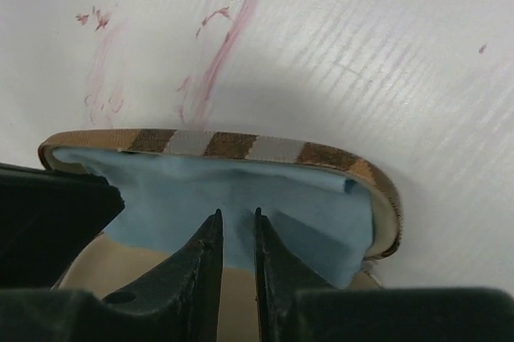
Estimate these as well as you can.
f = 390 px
> How far apart sideways are the gripper tips and the light blue cloth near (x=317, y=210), and in what direction?
1) left by 3 centimetres 2) right by 3 centimetres
2
